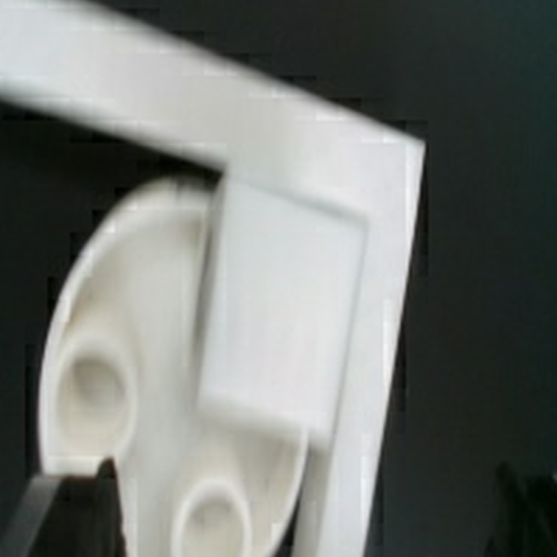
point (454,54) z-depth:
20.2 cm
point (292,365) z-depth:
10.8 cm
point (477,166) z-depth:
21.1 cm
point (536,292) z-depth:
22.6 cm
